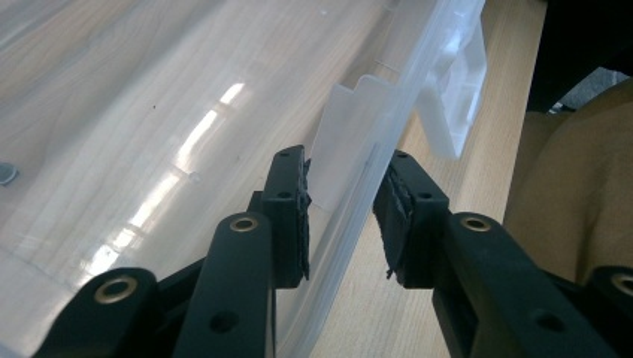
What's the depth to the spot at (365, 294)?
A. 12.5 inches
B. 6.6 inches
B
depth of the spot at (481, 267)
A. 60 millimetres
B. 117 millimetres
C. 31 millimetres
A
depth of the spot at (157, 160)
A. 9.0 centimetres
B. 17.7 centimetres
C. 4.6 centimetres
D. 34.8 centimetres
B
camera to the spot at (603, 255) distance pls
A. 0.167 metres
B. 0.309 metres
A
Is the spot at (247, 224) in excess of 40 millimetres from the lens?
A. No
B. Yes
B
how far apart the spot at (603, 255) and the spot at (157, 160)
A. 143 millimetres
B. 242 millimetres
B
